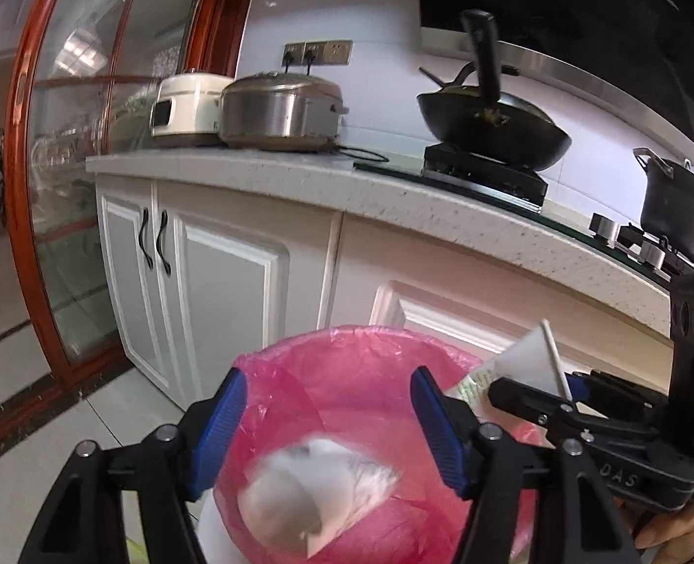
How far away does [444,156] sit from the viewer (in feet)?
1.475

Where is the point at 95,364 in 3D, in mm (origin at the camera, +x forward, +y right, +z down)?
(830, -962, 304)

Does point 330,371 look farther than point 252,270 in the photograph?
No

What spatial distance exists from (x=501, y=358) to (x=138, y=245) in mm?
688

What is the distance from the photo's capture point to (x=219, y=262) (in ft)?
1.489

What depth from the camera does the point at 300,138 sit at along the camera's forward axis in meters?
0.632

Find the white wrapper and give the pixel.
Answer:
(315, 494)

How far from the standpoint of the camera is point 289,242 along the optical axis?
37.8cm

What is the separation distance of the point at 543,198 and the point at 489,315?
25.1 cm

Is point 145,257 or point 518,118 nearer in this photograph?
point 518,118

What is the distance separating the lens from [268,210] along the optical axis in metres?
0.372

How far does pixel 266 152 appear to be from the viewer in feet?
1.934

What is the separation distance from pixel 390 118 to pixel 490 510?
0.925 metres

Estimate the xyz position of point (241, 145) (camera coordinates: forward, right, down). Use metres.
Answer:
(0.612, -0.236, -0.317)

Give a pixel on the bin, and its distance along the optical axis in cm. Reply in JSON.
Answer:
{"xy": [370, 357], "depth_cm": 28.7}

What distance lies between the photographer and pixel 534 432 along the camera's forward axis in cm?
18.0

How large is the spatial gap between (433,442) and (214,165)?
40.2 centimetres

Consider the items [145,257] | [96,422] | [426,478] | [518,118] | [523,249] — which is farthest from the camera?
[96,422]

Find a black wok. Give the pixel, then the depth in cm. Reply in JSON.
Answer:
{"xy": [492, 127], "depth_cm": 37.3}

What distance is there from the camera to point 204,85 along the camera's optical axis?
0.639 metres
